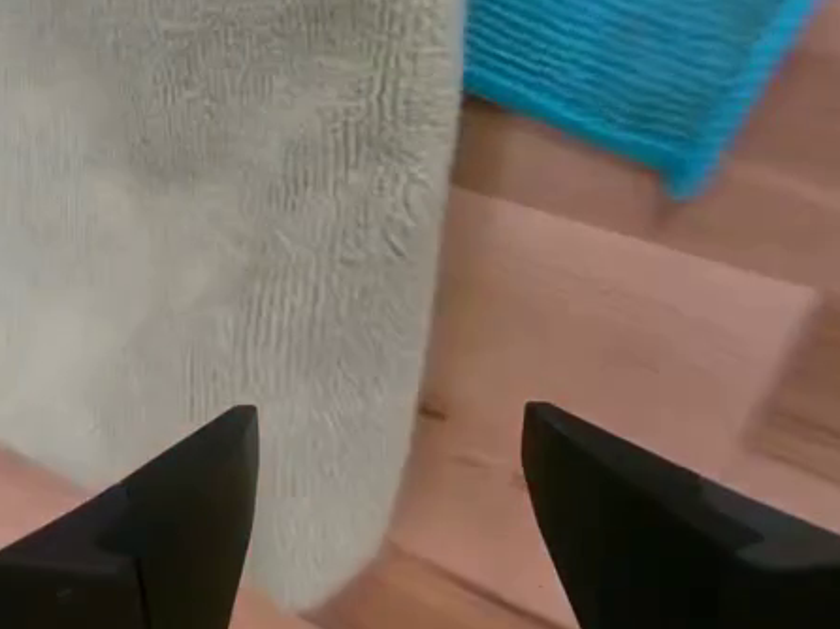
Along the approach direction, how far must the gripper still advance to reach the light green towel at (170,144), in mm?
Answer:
69 mm.
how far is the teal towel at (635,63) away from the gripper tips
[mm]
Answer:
78 mm.
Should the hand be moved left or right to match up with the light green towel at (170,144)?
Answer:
Left.
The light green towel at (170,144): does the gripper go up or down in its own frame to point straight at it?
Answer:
Up.
